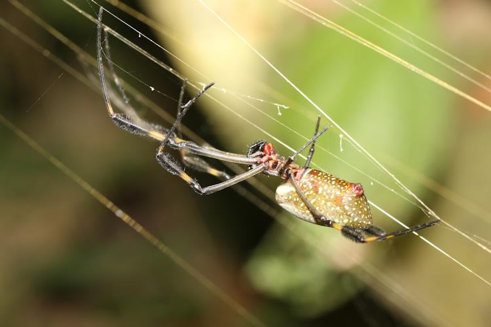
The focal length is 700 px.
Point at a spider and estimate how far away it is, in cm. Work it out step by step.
Location: (264, 159)
Edges: (105, 99), (432, 225)
Apparent size = √((432 − 105)² + (225 − 99)²) = 350 px
Actual size ≈ 7.2 cm
Distance from the camera = focal length × actual size / apparent size = 700 × 7.2 / 350 = 14.4 cm
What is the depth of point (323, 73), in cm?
16.1
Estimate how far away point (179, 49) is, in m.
0.185
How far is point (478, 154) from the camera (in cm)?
19.0
